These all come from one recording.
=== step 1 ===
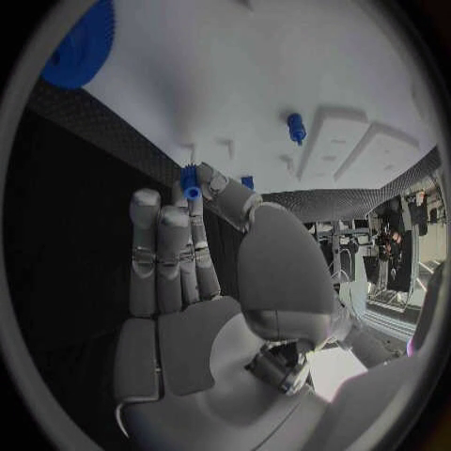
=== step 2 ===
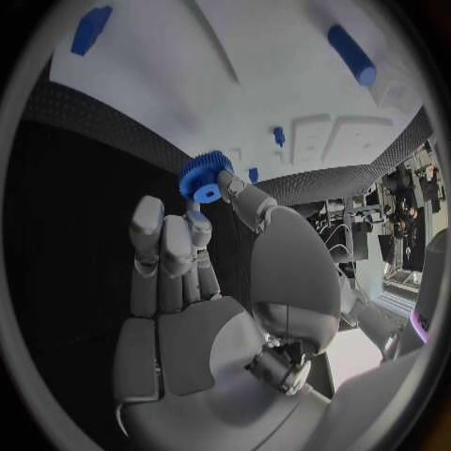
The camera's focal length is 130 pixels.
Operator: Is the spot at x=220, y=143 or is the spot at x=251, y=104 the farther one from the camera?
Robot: spot at x=220, y=143
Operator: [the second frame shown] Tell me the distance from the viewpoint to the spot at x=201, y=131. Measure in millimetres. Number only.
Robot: 145
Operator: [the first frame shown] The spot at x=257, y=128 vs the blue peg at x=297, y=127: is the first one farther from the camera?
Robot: Yes.
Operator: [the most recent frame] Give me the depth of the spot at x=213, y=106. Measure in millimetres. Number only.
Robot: 110
